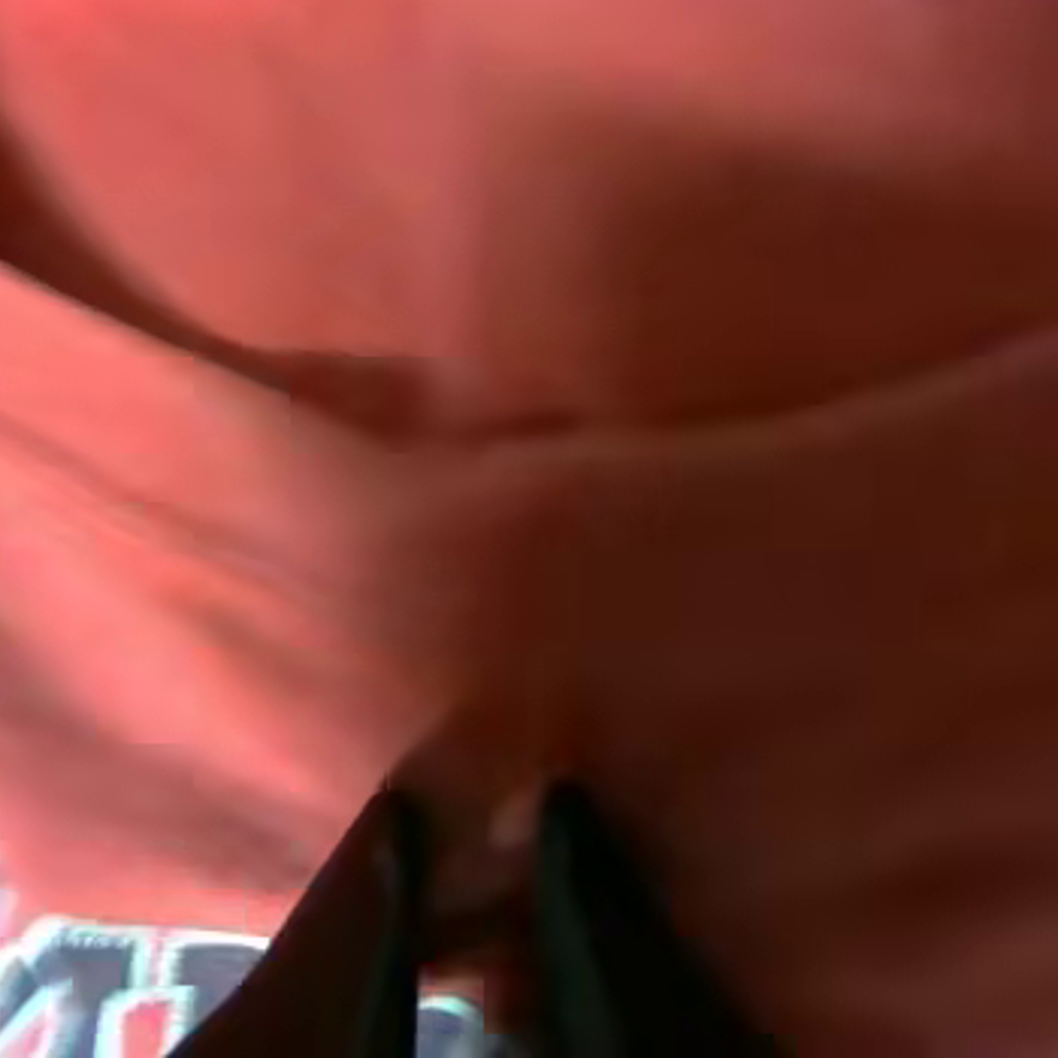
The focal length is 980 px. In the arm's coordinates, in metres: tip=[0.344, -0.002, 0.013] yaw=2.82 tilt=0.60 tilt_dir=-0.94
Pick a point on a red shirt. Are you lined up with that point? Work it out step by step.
Red shirt: pixel (572, 424)
Going straight down, the gripper lands at: (533, 820)
Error right in the picture ≈ -0.003 m
Error up in the picture ≈ 0.042 m
Picture right, in the arm's axes = (cos(yaw), sin(yaw)) = (cos(2.82), sin(2.82)) = (-0.949, 0.316)
Picture up, in the arm's axes = (-sin(yaw), cos(yaw)) = (-0.316, -0.949)
Move = error right × picture right + error up × picture up = -0.003 × (-0.949, 0.316) + 0.042 × (-0.316, -0.949) = (-0.010, -0.041) m
New position = tip + move = (0.344, -0.002) + (-0.010, -0.041) = (0.334, -0.043) m
Distance to move = √((-0.010)² + (-0.041)²) = 0.042 m
Lined up (within 0.02 m)? 0.042 ≥ 0.02, so no
